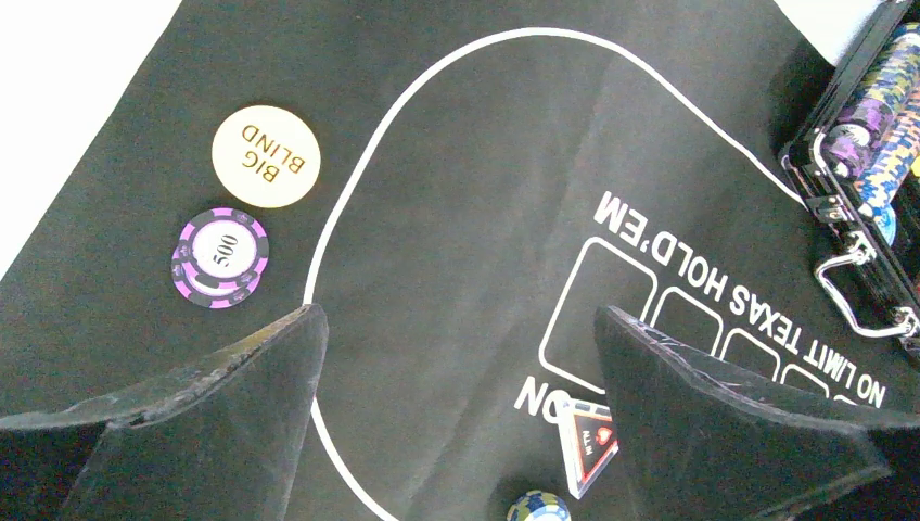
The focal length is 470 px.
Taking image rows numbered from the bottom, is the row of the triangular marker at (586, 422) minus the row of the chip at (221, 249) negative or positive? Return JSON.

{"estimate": "negative"}

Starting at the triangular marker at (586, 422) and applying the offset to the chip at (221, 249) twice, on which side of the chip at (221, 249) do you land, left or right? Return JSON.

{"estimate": "left"}

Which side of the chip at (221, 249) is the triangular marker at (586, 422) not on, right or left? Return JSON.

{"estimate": "left"}

